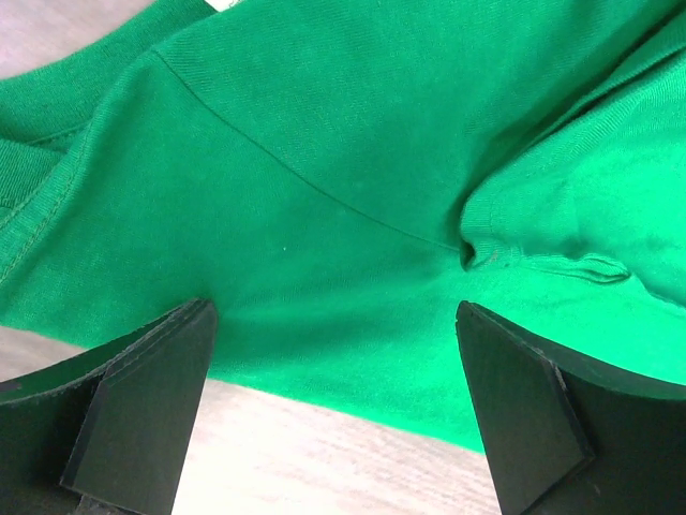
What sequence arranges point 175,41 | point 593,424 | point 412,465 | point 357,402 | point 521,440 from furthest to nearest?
point 412,465
point 357,402
point 175,41
point 521,440
point 593,424

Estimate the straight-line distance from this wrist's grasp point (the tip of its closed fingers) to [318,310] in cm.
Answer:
1.3

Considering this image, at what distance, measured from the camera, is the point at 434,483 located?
0.217 m

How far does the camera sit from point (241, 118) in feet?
0.446

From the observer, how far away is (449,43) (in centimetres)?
14.4

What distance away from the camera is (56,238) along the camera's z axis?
0.131m

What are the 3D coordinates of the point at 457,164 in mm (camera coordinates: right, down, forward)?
(43, -36, 160)

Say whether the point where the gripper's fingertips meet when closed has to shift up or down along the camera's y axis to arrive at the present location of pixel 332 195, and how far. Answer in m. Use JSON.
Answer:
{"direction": "up", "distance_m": 0.041}

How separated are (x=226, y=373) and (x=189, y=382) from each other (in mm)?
36

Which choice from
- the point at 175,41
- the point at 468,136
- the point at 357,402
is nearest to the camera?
the point at 175,41

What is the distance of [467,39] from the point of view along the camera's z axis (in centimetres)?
14.5

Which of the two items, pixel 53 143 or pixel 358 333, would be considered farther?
pixel 358 333

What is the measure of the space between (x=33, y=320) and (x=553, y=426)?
6.04 inches

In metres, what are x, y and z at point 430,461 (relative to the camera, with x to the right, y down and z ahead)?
(0.043, 0.102, 0.211)

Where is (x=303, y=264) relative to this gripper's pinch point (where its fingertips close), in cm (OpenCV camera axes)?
(-1.1, -1.7, 0.5)

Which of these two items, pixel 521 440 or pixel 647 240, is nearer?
pixel 521 440

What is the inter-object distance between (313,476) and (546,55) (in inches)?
7.92

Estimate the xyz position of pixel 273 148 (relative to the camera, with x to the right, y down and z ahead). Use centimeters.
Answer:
(-2.4, -3.7, 14.1)

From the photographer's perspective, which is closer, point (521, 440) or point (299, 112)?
point (521, 440)

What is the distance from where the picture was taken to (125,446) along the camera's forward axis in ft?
0.288

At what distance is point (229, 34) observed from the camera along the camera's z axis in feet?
0.413

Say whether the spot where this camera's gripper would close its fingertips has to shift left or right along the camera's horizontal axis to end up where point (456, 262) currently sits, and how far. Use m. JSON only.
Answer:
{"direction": "right", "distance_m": 0.049}

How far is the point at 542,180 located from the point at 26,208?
0.591 ft

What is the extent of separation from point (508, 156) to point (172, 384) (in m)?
0.143

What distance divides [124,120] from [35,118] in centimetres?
2.3

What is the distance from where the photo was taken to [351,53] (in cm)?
13.7

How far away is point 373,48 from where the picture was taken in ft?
0.453
